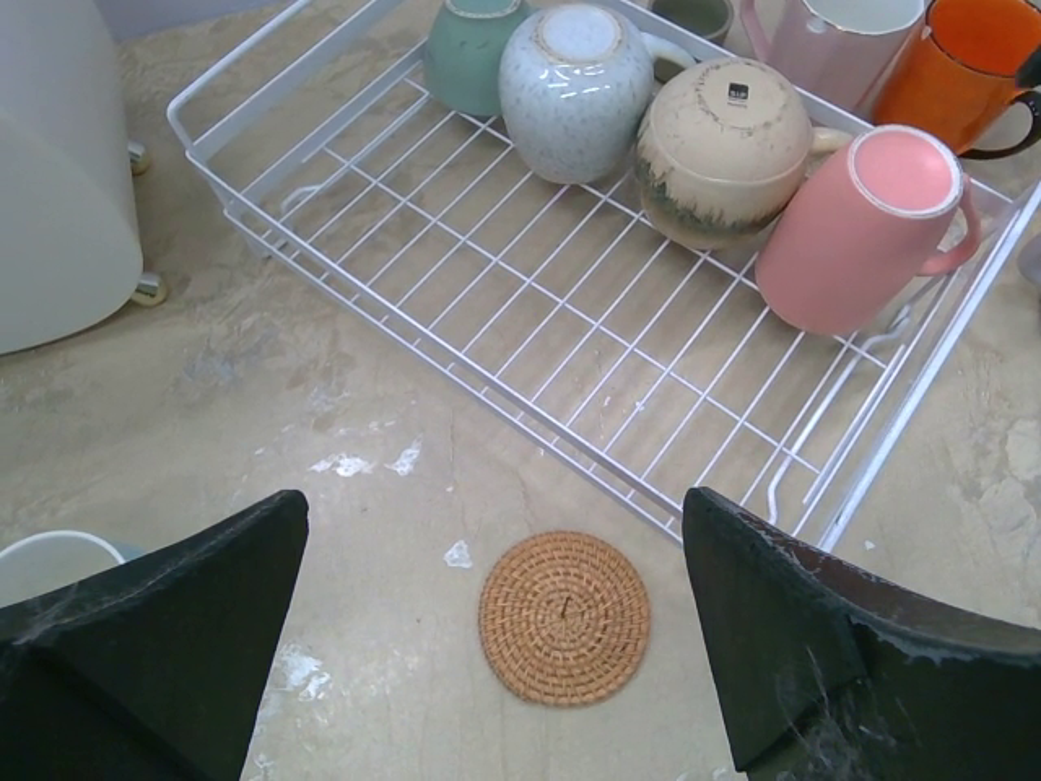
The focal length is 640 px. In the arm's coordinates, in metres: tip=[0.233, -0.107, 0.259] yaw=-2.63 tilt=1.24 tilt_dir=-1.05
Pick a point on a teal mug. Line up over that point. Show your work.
Teal mug: pixel (472, 31)
Spot straight below the gripper: (519, 601)
Offset right in the picture ≈ -0.031 m
Offset up in the picture ≈ 0.348 m
Picture right, in the arm's axes = (cos(yaw), sin(yaw)) = (cos(-2.63), sin(-2.63)) = (-0.872, -0.490)
Picture up, in the arm's axes = (-sin(yaw), cos(yaw)) = (0.490, -0.872)
Move = offset right × picture right + offset up × picture up = -0.031 × (-0.872, -0.490) + 0.348 × (0.490, -0.872) = (0.198, -0.288) m
Goal = tip + move = (0.233, -0.107) + (0.198, -0.288) = (0.431, -0.395) m
Distance to move = √(0.198² + (-0.288)²) = 0.349 m
Lined up already (within 0.02 m)? 0.349 ≥ 0.02, so no
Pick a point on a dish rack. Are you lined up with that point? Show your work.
Dish rack: pixel (635, 350)
Spot straight below the gripper: (519, 601)
Offset right in the picture ≈ 0.079 m
Offset up in the picture ≈ 0.165 m
Picture right, in the arm's axes = (cos(yaw), sin(yaw)) = (cos(-2.63), sin(-2.63)) = (-0.872, -0.490)
Picture up, in the arm's axes = (-sin(yaw), cos(yaw)) = (0.490, -0.872)
Move = offset right × picture right + offset up × picture up = 0.079 × (-0.872, -0.490) + 0.165 × (0.490, -0.872) = (0.012, -0.183) m
Goal = tip + move = (0.233, -0.107) + (0.012, -0.183) = (0.245, -0.290) m
Distance to move = √(0.012² + (-0.183)²) = 0.183 m
Lined up (within 0.02 m)? 0.183 ≥ 0.02, so no
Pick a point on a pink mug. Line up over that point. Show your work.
Pink mug: pixel (862, 228)
Spot straight below the gripper: (519, 601)
Offset right in the picture ≈ 0.174 m
Offset up in the picture ≈ 0.164 m
Picture right, in the arm's axes = (cos(yaw), sin(yaw)) = (cos(-2.63), sin(-2.63)) = (-0.872, -0.490)
Picture up, in the arm's axes = (-sin(yaw), cos(yaw)) = (0.490, -0.872)
Move = offset right × picture right + offset up × picture up = 0.174 × (-0.872, -0.490) + 0.164 × (0.490, -0.872) = (-0.071, -0.228) m
Goal = tip + move = (0.233, -0.107) + (-0.071, -0.228) = (0.162, -0.335) m
Distance to move = √((-0.071)² + (-0.228)²) = 0.239 m
Lined up already (within 0.02 m)? 0.239 ≥ 0.02, so no
